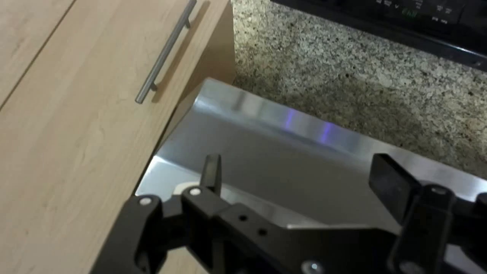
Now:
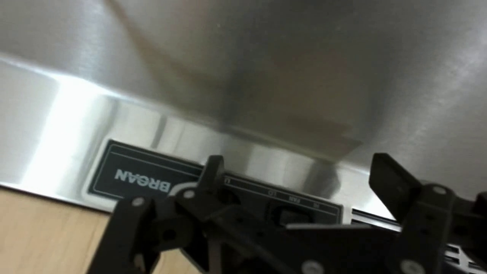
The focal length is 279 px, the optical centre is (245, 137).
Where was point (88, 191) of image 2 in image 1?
hidden
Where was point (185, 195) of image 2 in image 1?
on the gripper
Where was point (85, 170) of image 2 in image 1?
hidden
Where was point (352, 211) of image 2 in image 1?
hidden
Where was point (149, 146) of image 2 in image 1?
hidden
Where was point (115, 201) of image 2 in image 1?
hidden
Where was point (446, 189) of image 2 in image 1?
on the gripper
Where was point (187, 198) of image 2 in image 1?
on the gripper
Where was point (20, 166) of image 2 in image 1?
hidden
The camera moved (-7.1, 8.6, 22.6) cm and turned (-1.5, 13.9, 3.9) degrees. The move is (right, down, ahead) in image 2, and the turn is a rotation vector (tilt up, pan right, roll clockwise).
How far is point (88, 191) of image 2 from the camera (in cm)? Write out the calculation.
In image 1: hidden, so can't triangulate
Estimated depth: about 15.0 cm
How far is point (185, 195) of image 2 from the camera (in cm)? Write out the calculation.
In image 1: it moves with the camera, so can't triangulate
Estimated depth: about 11.2 cm
